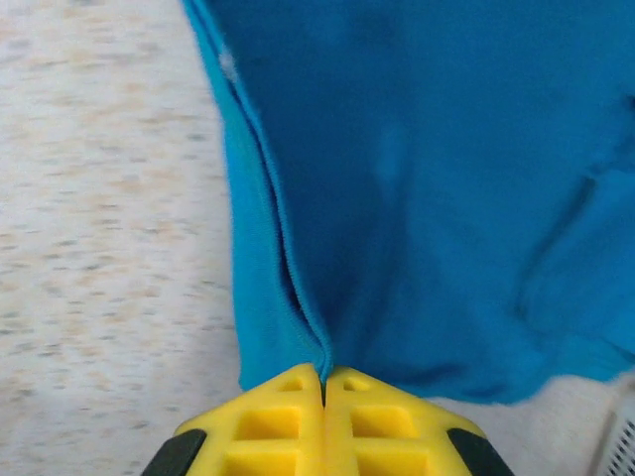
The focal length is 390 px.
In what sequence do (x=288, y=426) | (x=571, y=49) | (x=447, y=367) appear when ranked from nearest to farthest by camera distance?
(x=288, y=426) → (x=571, y=49) → (x=447, y=367)

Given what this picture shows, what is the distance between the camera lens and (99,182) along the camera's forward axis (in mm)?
130

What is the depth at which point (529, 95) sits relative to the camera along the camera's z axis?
0.187m

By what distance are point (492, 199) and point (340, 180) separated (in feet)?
0.289

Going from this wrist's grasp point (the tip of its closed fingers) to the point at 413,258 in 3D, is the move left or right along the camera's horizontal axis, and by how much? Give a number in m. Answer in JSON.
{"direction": "right", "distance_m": 0.046}

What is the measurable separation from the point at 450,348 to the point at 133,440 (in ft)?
0.567

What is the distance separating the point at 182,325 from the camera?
16.1cm

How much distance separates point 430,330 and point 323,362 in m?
0.145

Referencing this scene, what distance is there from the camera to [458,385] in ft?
0.789

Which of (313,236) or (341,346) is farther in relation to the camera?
(341,346)

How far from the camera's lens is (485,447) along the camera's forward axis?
0.058m

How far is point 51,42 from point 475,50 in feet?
0.519

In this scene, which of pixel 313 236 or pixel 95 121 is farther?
pixel 313 236

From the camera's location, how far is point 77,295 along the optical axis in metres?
0.140

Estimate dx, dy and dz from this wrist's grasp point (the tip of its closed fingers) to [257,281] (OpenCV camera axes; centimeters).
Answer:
(-2.6, -1.9, 6.0)

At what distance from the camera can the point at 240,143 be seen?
136mm

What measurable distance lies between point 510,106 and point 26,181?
0.658 ft

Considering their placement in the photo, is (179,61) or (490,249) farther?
(490,249)

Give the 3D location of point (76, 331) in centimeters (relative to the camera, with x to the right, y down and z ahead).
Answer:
(-9.1, 3.4, 14.5)

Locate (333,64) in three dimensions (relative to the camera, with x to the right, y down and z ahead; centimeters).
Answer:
(0.6, -6.7, 14.6)

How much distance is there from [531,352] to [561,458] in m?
0.192

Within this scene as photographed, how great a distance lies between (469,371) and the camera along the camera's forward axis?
240 millimetres

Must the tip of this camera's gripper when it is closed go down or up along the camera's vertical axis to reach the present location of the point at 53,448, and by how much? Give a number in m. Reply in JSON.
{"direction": "down", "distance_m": 0.050}

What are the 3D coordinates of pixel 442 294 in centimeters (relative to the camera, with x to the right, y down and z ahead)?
(6.7, 2.8, 21.1)

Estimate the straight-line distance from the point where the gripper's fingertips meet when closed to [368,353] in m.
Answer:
0.119

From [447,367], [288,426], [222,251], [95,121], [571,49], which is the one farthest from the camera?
[447,367]

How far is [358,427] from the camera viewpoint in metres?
0.072
